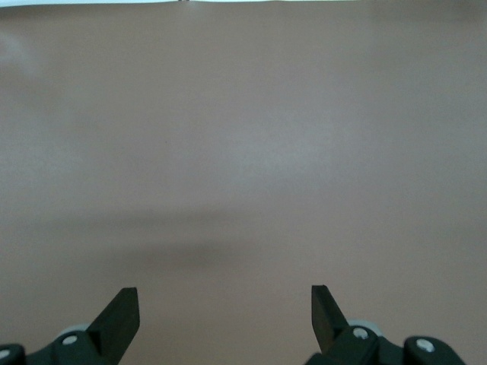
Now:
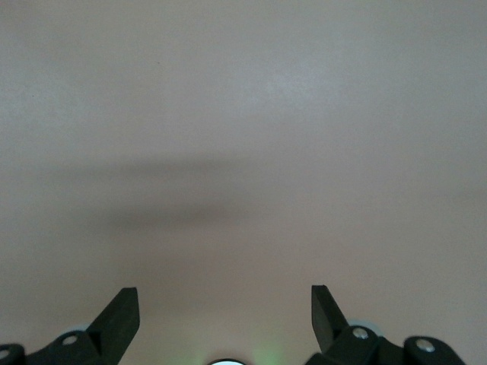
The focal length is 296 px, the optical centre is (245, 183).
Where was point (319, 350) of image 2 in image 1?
on the gripper
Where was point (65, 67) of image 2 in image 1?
[79, 144]
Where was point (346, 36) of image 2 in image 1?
[333, 119]
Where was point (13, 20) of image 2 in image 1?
[40, 105]
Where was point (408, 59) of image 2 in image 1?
[389, 139]
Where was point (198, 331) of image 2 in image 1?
out of view
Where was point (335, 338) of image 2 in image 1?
on the gripper
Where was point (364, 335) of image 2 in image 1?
on the gripper
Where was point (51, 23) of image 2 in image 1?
[72, 108]
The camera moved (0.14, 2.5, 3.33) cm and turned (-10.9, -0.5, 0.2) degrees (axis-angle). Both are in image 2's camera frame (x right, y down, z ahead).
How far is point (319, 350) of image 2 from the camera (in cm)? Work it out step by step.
Match in image 1: it moves with the camera, so can't triangulate
Depth ≈ 67.9 cm
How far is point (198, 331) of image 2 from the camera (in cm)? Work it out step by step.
Match in image 1: out of view, so can't triangulate
Depth ≈ 66.5 cm
